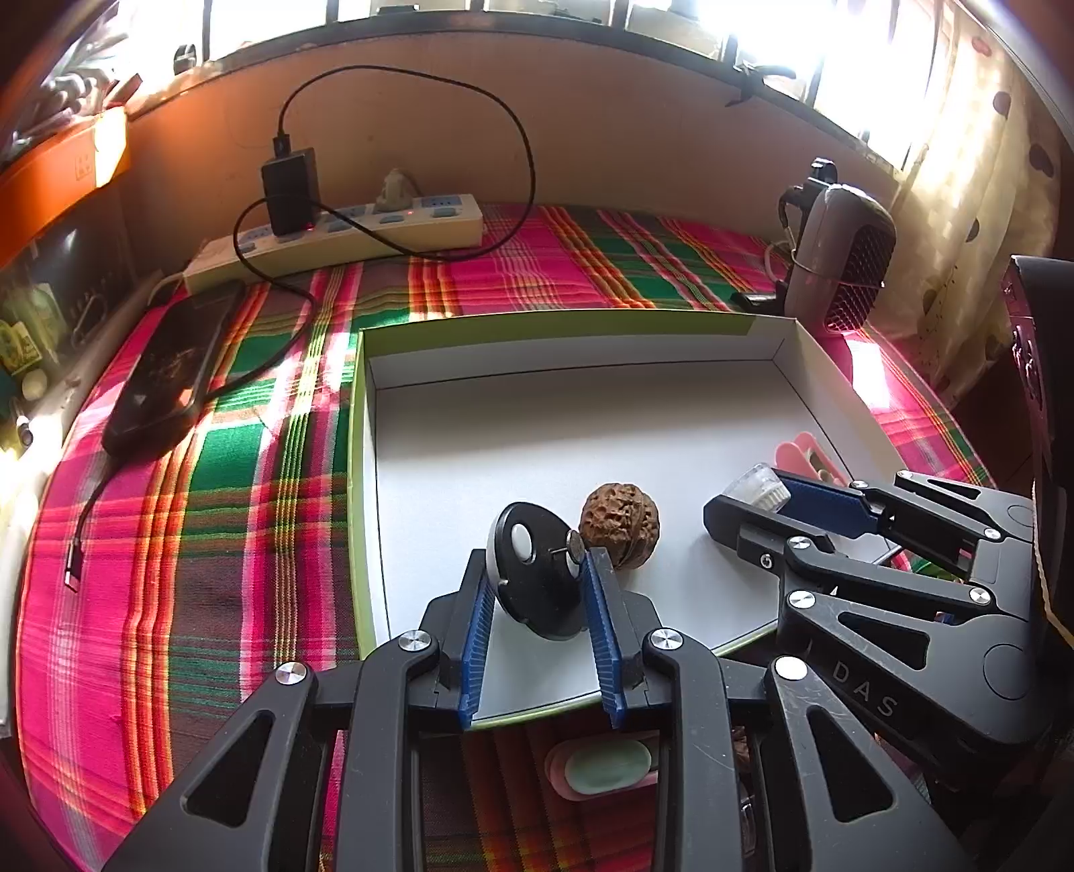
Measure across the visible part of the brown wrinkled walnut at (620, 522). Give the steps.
Real size ≈ 2.8 cm
Edge pixels: (588, 497), (654, 549)
Size in the image = √((654 - 588)² + (549 - 497)²) = 84 px
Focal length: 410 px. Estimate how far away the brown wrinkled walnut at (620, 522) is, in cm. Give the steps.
Distance from the camera = focal length × real size / size in the image = 410 × 2.8 / 84 = 13.7 cm
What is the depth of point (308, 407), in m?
0.17
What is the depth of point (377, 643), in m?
0.10
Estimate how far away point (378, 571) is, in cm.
12.3
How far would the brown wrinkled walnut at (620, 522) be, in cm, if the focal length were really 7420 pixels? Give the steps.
Distance from the camera = focal length × real size / size in the image = 7420 × 2.8 / 84 = 247.3 cm
